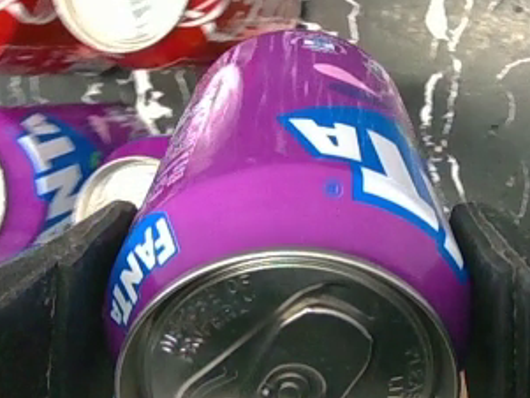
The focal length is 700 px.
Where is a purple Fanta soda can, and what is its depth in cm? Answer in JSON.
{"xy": [287, 316], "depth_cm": 10.3}
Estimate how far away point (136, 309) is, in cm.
10.5
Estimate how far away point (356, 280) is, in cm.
10.1
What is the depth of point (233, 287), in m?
0.10
